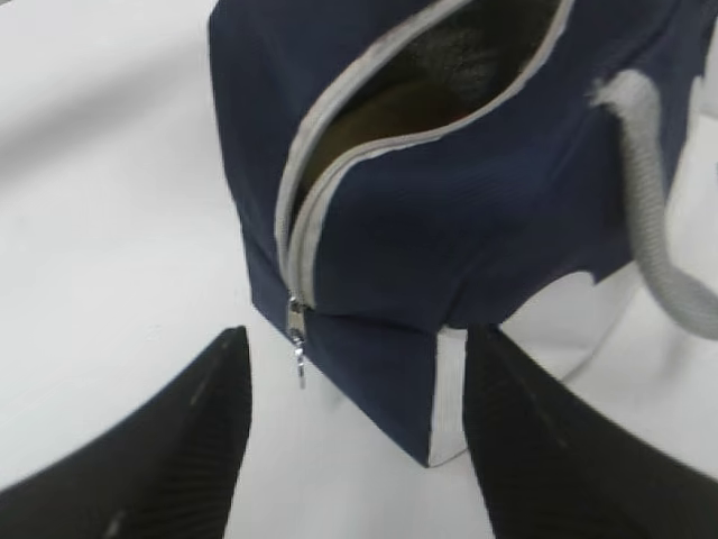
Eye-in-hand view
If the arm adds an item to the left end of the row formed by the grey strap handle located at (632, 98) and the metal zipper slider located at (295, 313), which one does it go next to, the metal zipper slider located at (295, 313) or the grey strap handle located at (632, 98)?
the metal zipper slider
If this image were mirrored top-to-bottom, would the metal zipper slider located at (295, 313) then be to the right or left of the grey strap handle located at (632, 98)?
left
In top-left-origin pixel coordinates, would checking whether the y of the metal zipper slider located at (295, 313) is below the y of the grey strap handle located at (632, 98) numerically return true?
no
